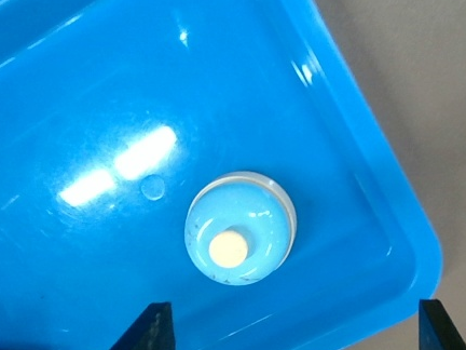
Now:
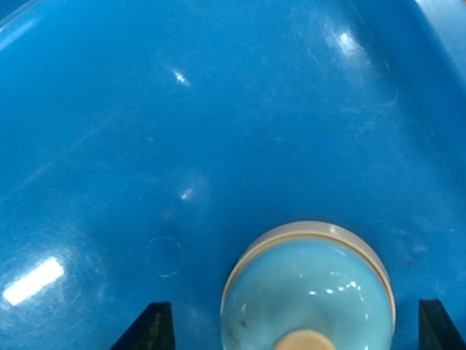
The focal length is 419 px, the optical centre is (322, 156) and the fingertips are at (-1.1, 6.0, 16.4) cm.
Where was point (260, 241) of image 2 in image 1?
[216, 180]
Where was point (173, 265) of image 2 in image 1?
[159, 192]
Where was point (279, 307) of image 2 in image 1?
[218, 219]
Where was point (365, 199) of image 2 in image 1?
[285, 160]
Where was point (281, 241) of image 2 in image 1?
[226, 181]
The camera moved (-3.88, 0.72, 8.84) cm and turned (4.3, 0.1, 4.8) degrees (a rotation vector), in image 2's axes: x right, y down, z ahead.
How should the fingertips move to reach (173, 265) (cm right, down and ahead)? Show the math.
In image 1: (159, 192)
Lens distortion: small
Corrected for the turn = (159, 192) rotated by (-4.3, -0.1, -4.8) degrees = (161, 238)
Parallax in y = 238 − 265 = -27 px
Pixels from centre = 238 − 156 = 82 px
Depth = (focal length × move down − pixels from centre × move ahead) / parallax = (419 × 0.72 − 82 × 8.84) / (-27) = (301.68 − 724.88) / (-27) = -423.2 / (-27) = 15.7 cm
Right of the camera = (x − centre x) × depth / focal length = (173 − 322) × 15.7 / 419 = -5.6 cm
Down from the camera = (y − centre y) × depth / focal length = (265 − 156) × 15.7 / 419 = 4.1 cm
Offset = (right, down, depth) − fingertips = (-5.6, 4.1, 15.7) − (-1.1, 6.0, 16.4) = (-4.5, -1.9, -0.7) cm
Would closing now pinch that exact spot? no
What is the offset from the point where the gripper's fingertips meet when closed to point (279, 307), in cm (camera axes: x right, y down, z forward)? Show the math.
In image 1: (218, 219)
Lens distortion: small
Corrected for the turn = (218, 219) rotated by (-4.3, -0.1, -4.8) degrees = (223, 260)
Parallax in x = 223 − 279 = -56 px
Pixels from centre = 223 − 322 = -99 px
Depth = (focal length × move right − pixels from centre × move ahead) / parallax = (419 × (-3.88) − (-99) × 8.84) / (-56) = (-1625.72 − (-875.16)) / (-56) = -750.56 / (-56) = 13.4 cm
Right of the camera = (x − centre x) × depth / focal length = (279 − 322) × 13.4 / 419 = -1.4 cm
Down from the camera = (y − centre y) × depth / focal length = (307 − 156) × 13.4 / 419 = 4.8 cm
Offset = (right, down, depth) − fingertips = (-1.4, 4.8, 13.4) − (-1.1, 6.0, 16.4) = (-0.3, -1.2, -3.0) cm
Would closing now pinch that exact spot? maybe
